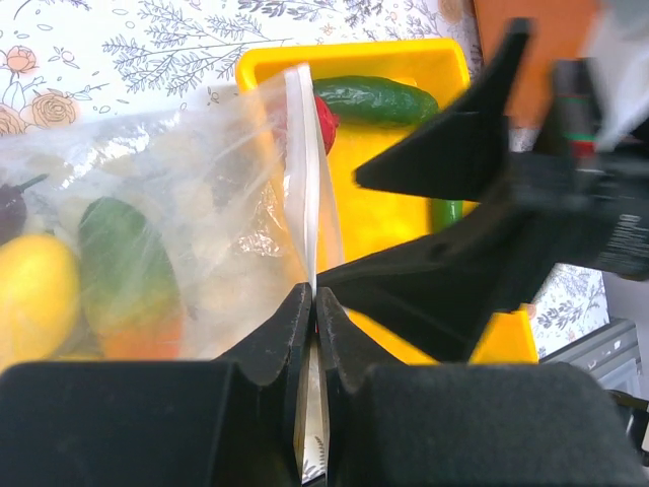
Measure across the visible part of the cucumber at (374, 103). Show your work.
Physical span ~ 4.2 cm
Edges: (373, 124), (377, 78)
Span in the image = sqrt((377 - 373)**2 + (124 - 78)**2) = 46 px
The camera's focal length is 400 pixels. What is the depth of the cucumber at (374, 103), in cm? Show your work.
Distance from the camera = focal length * physical span / span in the image = 400 * 4.2 / 46 = 36.5 cm
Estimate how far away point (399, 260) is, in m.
0.153
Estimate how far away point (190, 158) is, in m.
0.330
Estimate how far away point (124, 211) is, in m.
0.301
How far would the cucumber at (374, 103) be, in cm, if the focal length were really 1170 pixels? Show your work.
Distance from the camera = focal length * physical span / span in the image = 1170 * 4.2 / 46 = 106.8 cm
